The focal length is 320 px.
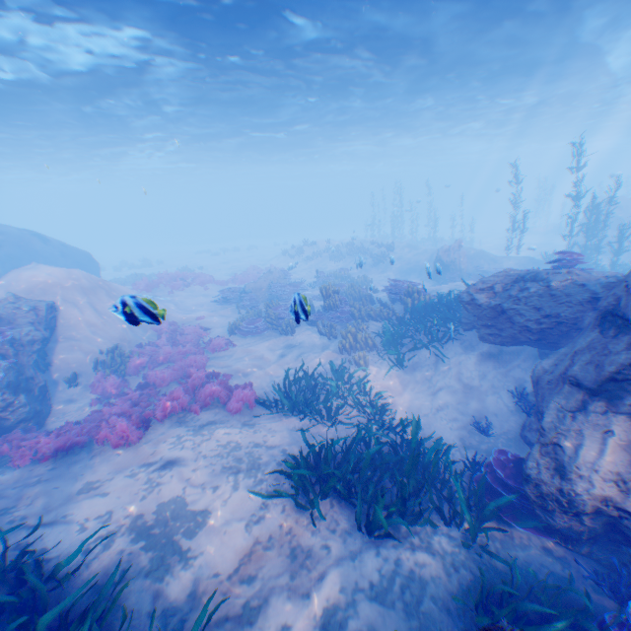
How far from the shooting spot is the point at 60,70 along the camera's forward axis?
15141 millimetres

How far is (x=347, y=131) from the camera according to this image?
32500 millimetres

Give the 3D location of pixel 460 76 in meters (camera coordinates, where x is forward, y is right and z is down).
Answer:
(19.72, 9.09, -14.94)

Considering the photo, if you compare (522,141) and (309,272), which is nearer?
(309,272)

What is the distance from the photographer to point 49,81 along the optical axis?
1619 centimetres

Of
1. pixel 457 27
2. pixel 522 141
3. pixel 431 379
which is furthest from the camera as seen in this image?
pixel 522 141

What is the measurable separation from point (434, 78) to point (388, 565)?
2467 centimetres

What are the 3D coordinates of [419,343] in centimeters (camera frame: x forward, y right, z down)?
(1155, 381, 103)

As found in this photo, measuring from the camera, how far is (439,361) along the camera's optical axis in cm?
1065

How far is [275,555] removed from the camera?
204 inches

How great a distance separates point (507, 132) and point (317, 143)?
24.0 m

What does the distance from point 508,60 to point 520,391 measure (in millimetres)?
19531

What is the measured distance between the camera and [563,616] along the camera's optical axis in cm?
431

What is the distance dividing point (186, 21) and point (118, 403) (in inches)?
557

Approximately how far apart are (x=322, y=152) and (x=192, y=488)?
4599 cm

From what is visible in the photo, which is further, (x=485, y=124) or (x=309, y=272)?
(x=485, y=124)

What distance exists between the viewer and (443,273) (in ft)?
71.0

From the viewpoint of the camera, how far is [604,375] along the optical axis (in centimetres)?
536

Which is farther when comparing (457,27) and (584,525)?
(457,27)

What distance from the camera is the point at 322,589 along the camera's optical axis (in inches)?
185

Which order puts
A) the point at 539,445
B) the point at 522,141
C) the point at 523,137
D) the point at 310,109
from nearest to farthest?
the point at 539,445 → the point at 310,109 → the point at 523,137 → the point at 522,141

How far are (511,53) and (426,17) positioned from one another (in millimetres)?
7460

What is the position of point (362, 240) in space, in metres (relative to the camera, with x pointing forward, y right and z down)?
(31.62, 4.69, -7.56)
